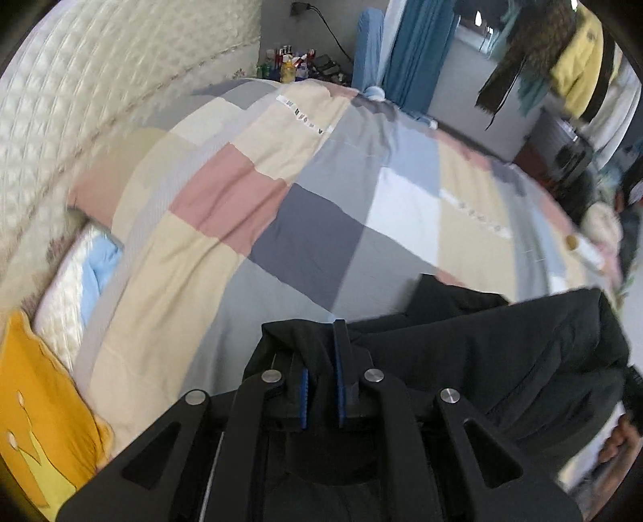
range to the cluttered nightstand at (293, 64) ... 32.2 inches
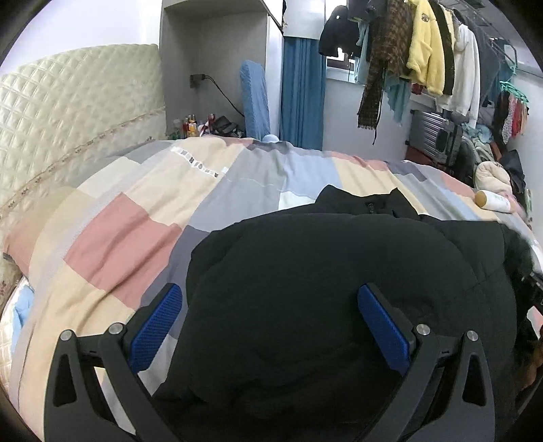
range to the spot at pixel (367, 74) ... 38.1 inches
